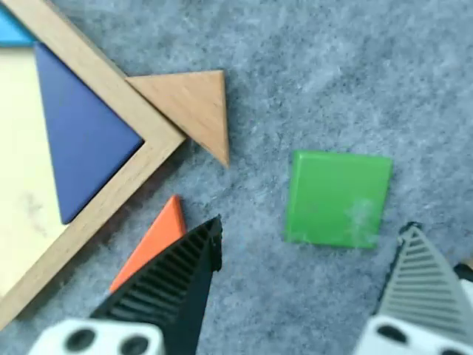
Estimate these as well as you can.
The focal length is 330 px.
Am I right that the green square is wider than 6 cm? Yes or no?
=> No
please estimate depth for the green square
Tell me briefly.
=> About 12.5 cm.
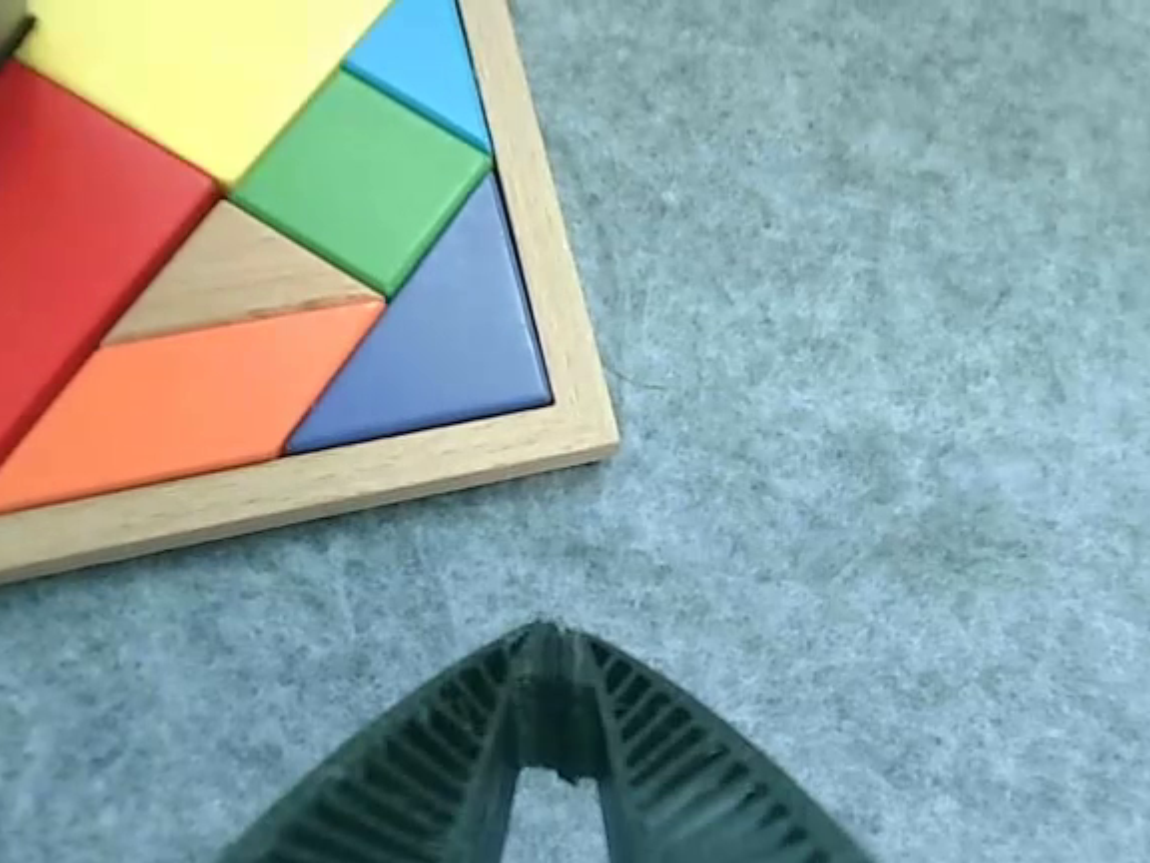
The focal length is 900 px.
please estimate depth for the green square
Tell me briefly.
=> About 17.2 cm.
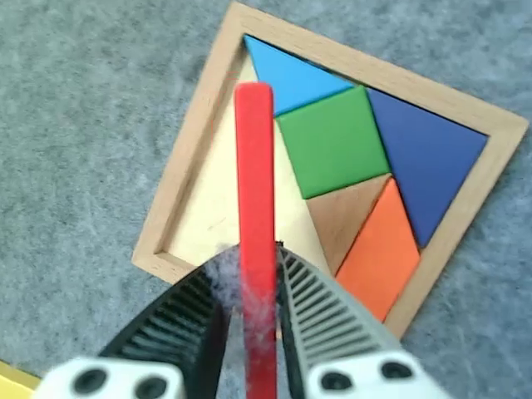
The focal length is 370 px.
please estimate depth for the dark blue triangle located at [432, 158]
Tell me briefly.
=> About 13.5 cm.
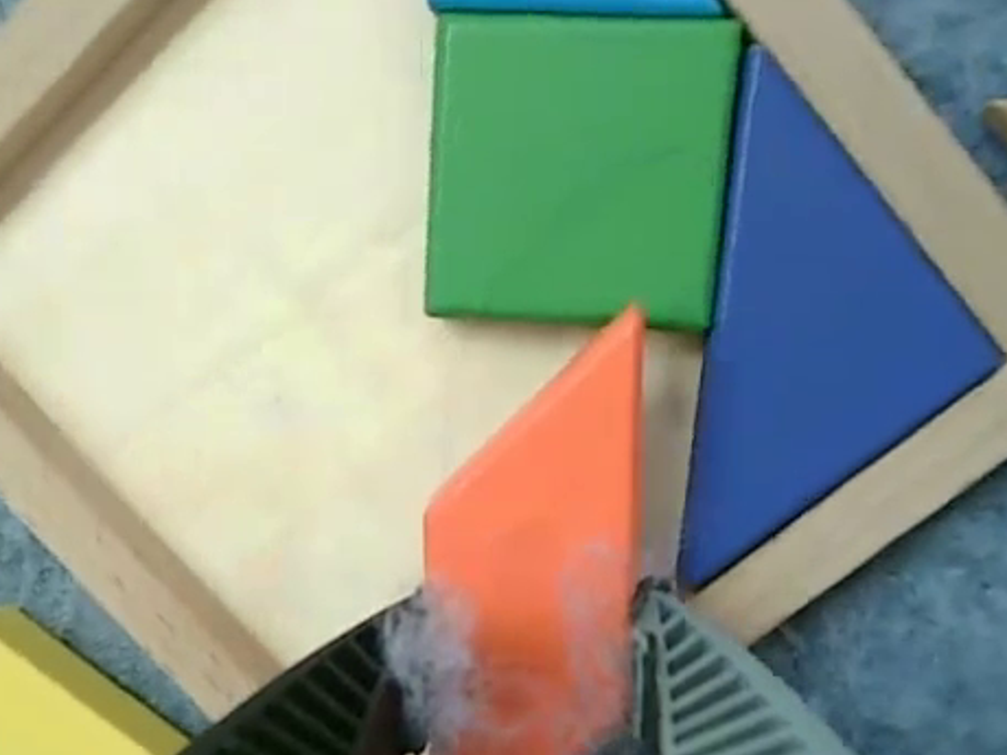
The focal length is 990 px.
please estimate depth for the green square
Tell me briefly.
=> About 11.3 cm.
